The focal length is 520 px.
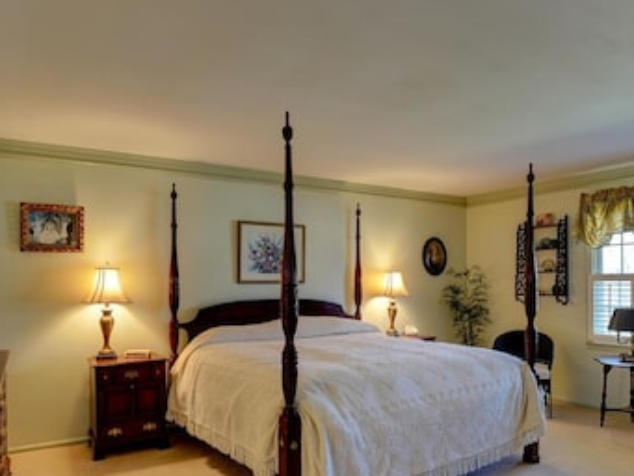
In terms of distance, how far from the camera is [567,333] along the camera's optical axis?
552 cm

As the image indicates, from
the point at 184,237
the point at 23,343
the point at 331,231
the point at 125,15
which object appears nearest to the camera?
the point at 125,15

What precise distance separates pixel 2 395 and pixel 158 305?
1776mm

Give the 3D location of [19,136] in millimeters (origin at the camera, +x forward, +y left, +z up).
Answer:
(4050, 2268, 752)

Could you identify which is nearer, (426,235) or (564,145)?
(564,145)

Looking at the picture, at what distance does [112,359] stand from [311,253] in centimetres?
229

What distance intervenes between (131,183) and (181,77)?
1.91 m

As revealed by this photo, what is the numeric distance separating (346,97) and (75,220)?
8.22 feet

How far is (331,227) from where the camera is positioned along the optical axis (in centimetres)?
572

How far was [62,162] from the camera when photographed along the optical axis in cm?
431

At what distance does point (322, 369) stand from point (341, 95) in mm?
1685

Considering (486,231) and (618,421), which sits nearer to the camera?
(618,421)

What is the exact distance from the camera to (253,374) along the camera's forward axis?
3231 millimetres

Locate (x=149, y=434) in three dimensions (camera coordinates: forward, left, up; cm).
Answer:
(398, 132, -156)

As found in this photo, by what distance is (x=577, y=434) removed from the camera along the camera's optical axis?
4403 millimetres

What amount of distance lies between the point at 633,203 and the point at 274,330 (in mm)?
3580

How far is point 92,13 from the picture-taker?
7.46ft

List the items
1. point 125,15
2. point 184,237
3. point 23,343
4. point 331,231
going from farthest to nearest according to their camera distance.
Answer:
point 331,231
point 184,237
point 23,343
point 125,15

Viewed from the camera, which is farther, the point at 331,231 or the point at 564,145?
the point at 331,231

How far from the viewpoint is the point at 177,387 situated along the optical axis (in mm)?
4111

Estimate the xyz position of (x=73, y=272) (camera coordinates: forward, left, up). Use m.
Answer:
(4.27, 2.01, -0.30)

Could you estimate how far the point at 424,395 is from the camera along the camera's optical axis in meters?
3.13

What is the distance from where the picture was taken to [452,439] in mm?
3169
